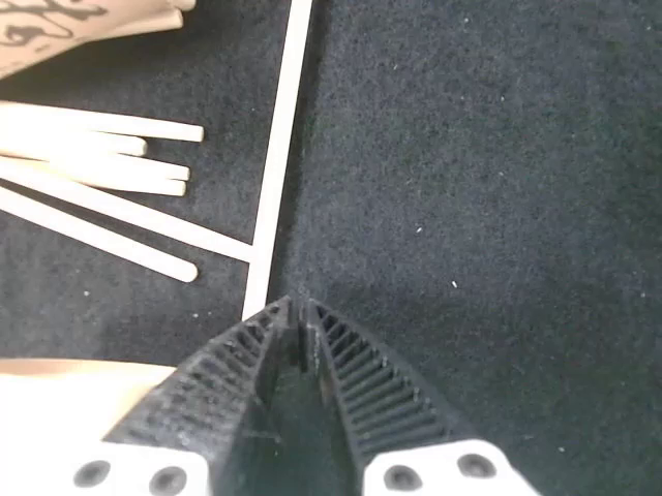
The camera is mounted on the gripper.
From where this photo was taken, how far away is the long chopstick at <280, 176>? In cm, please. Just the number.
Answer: 14.2
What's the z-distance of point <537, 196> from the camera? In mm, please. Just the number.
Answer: 143
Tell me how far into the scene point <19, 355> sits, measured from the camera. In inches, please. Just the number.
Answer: 5.6
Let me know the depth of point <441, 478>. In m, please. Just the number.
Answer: 0.072
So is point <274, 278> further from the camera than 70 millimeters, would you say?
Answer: Yes.
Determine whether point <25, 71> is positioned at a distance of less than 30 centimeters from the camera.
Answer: Yes.
